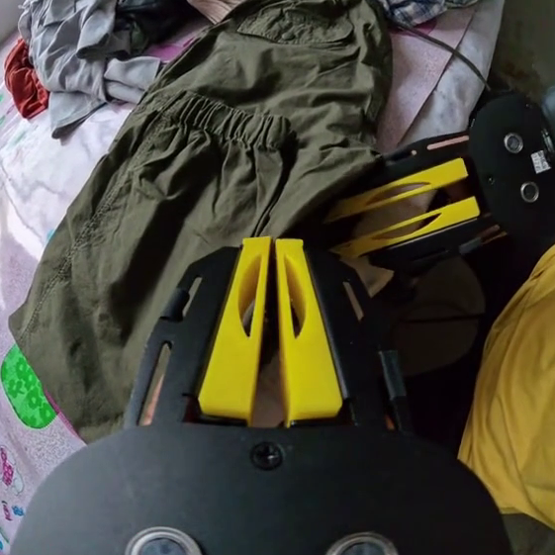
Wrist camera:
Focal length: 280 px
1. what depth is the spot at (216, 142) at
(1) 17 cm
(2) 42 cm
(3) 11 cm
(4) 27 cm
(4)
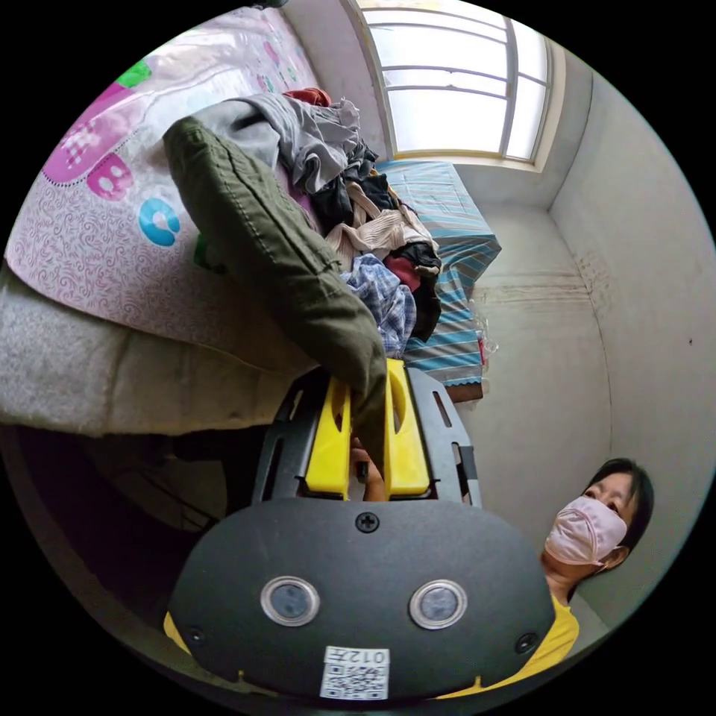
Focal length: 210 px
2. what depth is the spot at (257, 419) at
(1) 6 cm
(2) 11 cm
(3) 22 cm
(3)
